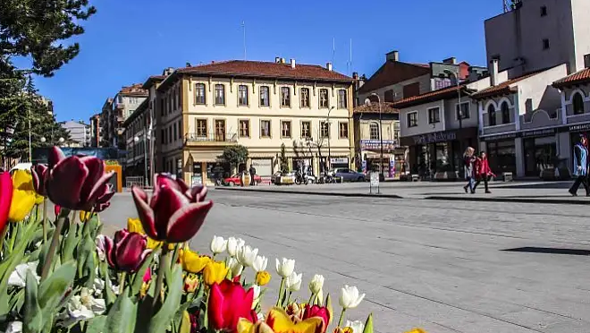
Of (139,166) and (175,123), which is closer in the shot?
(175,123)

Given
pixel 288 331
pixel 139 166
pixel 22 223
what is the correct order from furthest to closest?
pixel 139 166, pixel 22 223, pixel 288 331

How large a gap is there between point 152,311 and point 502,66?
49897 mm

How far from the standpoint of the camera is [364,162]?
2368 inches

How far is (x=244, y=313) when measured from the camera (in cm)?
123

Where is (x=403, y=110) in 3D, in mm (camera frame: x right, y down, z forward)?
(10151, -5222, 49309)

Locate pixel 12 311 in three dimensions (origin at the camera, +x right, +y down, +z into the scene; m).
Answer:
(-0.76, 0.39, 1.43)

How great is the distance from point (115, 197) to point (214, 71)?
28.1 meters

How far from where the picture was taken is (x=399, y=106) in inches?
1935

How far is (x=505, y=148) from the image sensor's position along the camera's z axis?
38.8 m

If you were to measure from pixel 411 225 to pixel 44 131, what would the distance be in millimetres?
50462

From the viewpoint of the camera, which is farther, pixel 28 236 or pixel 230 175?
pixel 230 175

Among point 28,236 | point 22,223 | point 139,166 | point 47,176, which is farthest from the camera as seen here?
point 139,166

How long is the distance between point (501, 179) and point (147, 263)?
38619mm

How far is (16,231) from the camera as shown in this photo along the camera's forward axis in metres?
2.42

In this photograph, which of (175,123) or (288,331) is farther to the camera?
(175,123)

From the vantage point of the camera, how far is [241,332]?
112cm

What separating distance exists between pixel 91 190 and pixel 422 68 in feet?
197

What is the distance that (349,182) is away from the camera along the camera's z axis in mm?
50714

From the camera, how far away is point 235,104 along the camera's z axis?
178 ft

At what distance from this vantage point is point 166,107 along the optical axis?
60240 millimetres

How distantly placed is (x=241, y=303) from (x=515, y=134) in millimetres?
39810

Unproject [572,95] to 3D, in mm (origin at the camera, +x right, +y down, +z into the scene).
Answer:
(18068, -4627, 34199)
